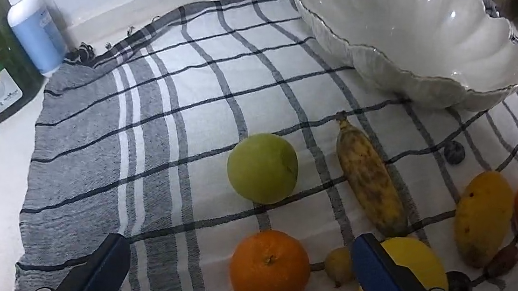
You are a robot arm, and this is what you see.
Camera's view: is rightward or leftward the way to push the green apple so it ends up touching the banana? -> rightward
Sweeping your eyes across from the left edge, would the banana be seen before or after the midpoint? -> after
If this image had been mistakenly mirrored left-to-right, on which side of the orange at (270,270) would the lemon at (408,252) appear, right or left? -> left
To centre the lemon by trimming the frame, which side should I trim, left or right? -> left
Sweeping upward from the bottom border of the picture, would the orange at (270,270) be reached after the green apple? -> no
